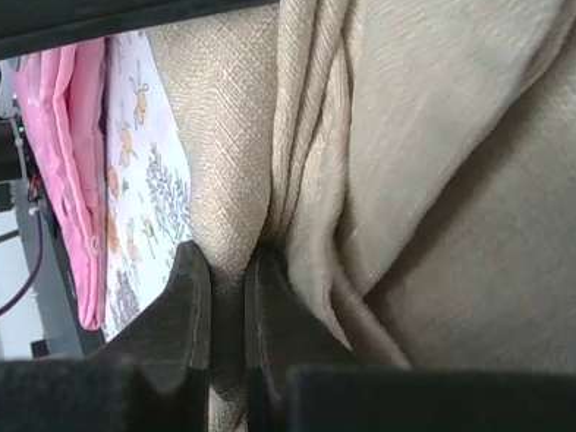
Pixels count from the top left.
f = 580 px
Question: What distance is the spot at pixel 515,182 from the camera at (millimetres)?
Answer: I'd estimate 86 mm.

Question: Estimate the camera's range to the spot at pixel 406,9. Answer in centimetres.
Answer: The camera is 9.0 cm from the spot at pixel 406,9.

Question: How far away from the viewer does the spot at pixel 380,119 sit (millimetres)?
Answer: It's roughly 103 mm from the lens.

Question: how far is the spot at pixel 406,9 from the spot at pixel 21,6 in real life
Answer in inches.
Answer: 2.7 in or so.

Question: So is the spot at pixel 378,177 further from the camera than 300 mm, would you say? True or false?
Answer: False.

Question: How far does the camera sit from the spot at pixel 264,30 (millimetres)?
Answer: That's 112 mm.

